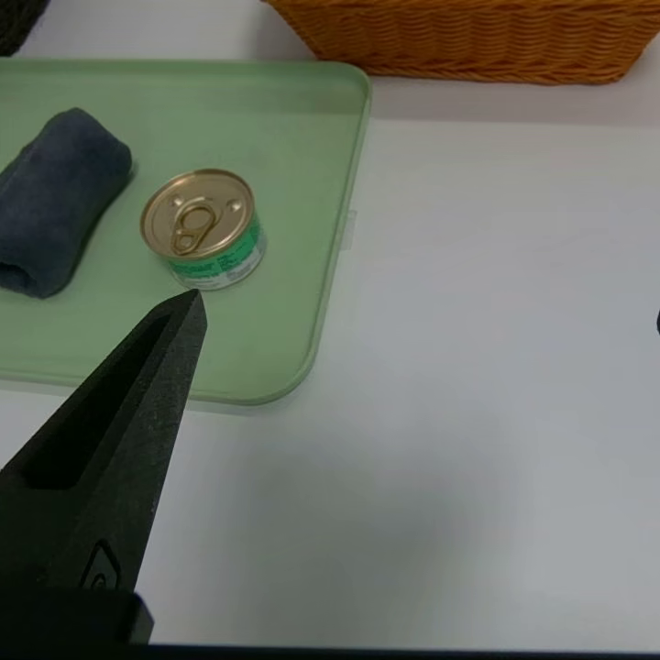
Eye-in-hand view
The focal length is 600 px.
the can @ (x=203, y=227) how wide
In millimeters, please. ~62 mm.
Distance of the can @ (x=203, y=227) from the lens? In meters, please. ~0.328 m.
